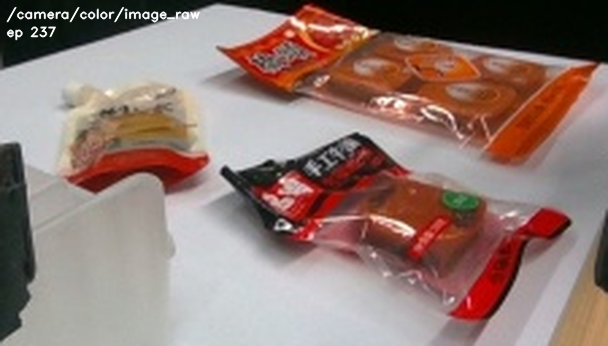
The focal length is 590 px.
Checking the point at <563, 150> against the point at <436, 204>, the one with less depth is the point at <436, 204>.
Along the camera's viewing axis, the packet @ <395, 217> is 282mm out.
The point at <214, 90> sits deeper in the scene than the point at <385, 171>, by 145mm.
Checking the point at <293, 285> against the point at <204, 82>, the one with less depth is the point at <293, 285>.
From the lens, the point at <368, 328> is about 248mm away.
